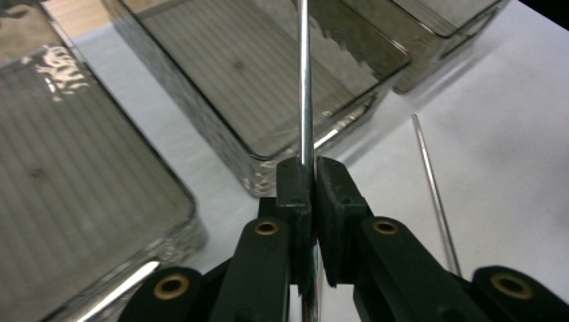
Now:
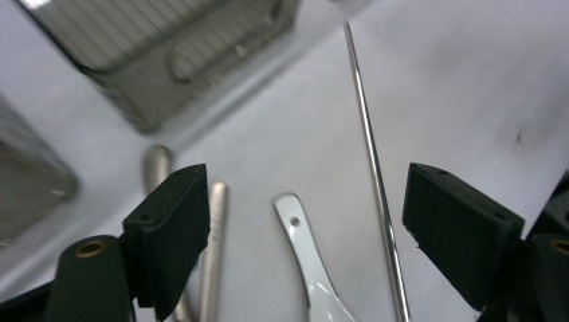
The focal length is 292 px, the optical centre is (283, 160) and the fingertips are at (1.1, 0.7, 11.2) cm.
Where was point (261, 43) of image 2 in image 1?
[350, 130]
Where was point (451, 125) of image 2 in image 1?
[512, 205]
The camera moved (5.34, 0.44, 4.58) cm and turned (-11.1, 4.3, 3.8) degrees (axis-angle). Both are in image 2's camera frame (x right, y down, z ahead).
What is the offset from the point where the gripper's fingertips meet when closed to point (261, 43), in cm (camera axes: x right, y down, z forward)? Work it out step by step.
Same point in image 1: (350, 130)
Lens distortion: small
With the camera's turn undone = (350, 130) rotated by (11.1, -4.3, -3.8) degrees = (325, 68)
Parallax in x = 325 - 261 = 64 px
Pixels from centre = 325 - 283 = 42 px
Depth = (focal length * move right - pixels from centre * move ahead) / parallax = (292 * 5.34 - 42 * 4.58) / 64 = (1559.28 - 192.36) / 64 = 1366.92 / 64 = 21.4 cm
Right of the camera = (x - centre x) * depth / focal length = (261 - 283) * 21.4 / 292 = -1.6 cm
Down from the camera = (y - centre y) * depth / focal length = (43 - 160) * 21.4 / 292 = -8.6 cm
Offset = (right, down, depth) - fingertips = (-1.6, -8.6, 21.4) - (1.1, 0.7, 11.2) = (-2.7, -9.3, 10.2) cm
Would closing now pinch that exact spot? no
